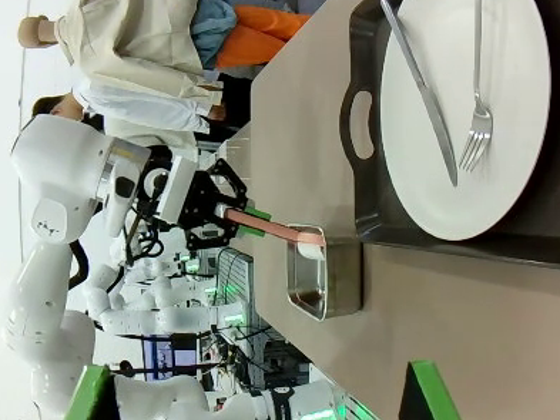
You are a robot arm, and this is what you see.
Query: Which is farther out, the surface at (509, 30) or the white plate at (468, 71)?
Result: The white plate at (468, 71)
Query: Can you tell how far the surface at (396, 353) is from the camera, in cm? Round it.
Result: 58 cm
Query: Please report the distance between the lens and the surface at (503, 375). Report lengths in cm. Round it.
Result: 39 cm
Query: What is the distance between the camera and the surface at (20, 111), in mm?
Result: 3368 mm
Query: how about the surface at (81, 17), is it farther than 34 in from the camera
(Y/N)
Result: Y
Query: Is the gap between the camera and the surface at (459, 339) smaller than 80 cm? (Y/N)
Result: Y
